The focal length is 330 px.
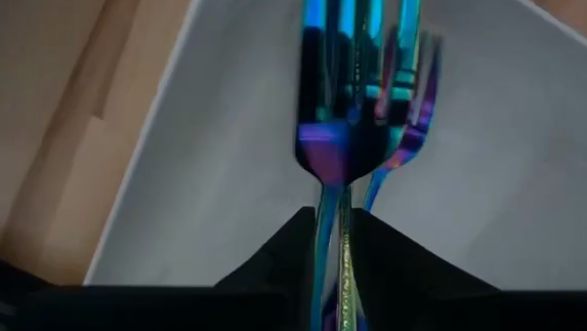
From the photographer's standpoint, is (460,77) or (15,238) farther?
(15,238)

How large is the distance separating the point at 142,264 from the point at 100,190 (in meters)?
0.045

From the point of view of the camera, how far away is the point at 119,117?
157 millimetres

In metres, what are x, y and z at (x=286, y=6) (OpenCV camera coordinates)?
(-0.003, -0.066, 0.138)

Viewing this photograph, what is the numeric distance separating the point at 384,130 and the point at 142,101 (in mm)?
114

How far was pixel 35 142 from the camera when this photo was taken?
0.164m

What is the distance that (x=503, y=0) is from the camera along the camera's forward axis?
0.426 ft

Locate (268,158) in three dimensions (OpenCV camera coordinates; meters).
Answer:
(-0.011, -0.003, 0.155)

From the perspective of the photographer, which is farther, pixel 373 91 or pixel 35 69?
pixel 35 69

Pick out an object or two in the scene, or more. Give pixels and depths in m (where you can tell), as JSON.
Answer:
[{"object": "handle", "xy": [328, 202]}, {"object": "iridescent blue-purple fork", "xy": [334, 93], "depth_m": 0.092}]

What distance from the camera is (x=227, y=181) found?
16.0 centimetres

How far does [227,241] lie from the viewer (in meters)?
0.170

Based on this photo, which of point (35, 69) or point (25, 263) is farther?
point (25, 263)

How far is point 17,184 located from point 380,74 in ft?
0.607

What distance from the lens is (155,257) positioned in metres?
0.178

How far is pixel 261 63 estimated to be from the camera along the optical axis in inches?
5.68

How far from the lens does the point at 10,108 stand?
0.160 m

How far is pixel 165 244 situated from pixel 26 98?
0.307 ft
